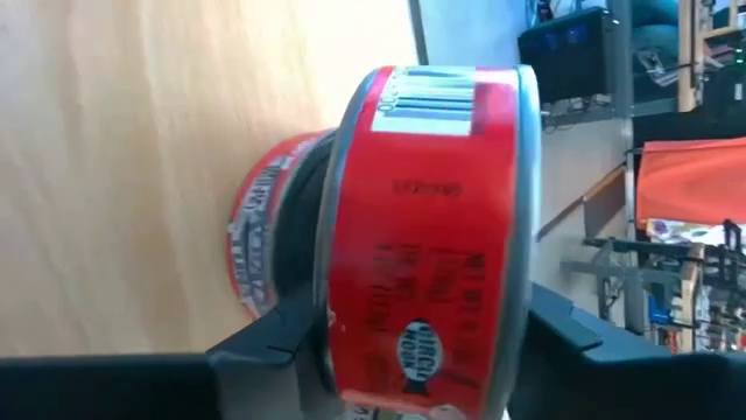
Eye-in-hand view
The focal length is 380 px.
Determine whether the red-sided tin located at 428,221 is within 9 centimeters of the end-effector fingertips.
Yes.
